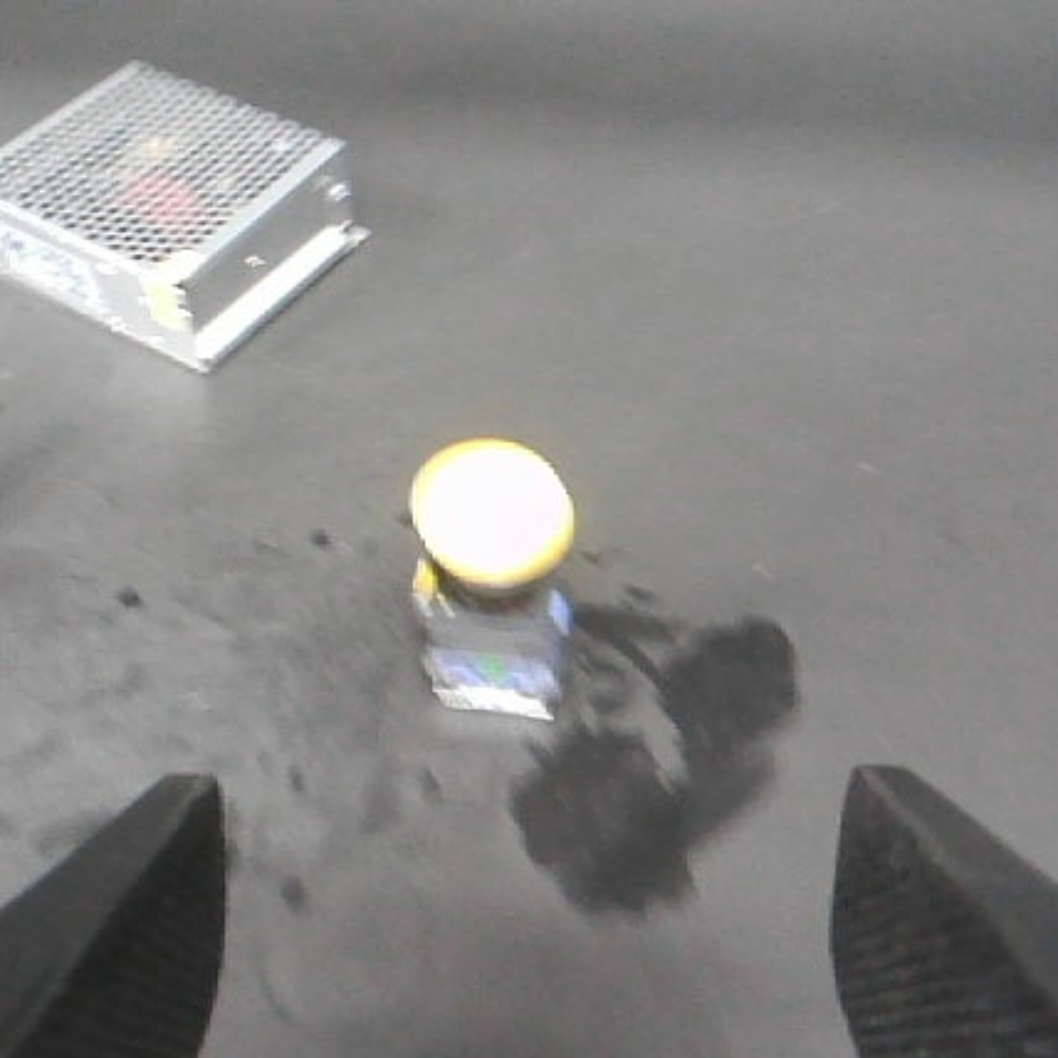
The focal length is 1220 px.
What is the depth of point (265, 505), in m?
0.403
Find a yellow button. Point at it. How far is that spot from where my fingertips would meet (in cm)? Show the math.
Where the fingertips would meet: at (532, 861), depth ~ 12.0 cm
Yellow button: at (493, 507), depth ~ 30.6 cm
Ahead = object depth - fingertip depth = 30.6 - 12.0 = 18.6 cm
Right of the fingertips ~ -1.0 cm
Down from the fingertips ~ -4.2 cm
Total distance = sqrt(ahead**2 + right**2 + down**2) = sqrt(18.6**2 + (-1.0)**2 + (-4.2)**2) = 19.1 cm
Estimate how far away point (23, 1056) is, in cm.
7.3
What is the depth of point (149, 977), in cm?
9.6
